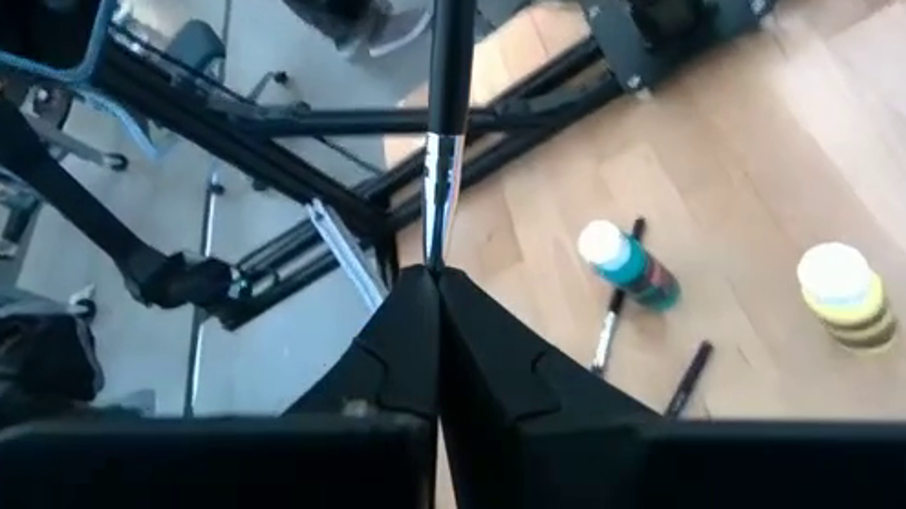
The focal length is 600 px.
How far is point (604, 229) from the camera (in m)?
0.39
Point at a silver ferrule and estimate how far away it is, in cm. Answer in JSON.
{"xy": [443, 145], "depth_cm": 9.8}
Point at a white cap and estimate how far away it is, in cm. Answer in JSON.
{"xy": [833, 271], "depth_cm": 29.3}
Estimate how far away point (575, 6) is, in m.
0.63
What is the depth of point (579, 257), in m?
0.50
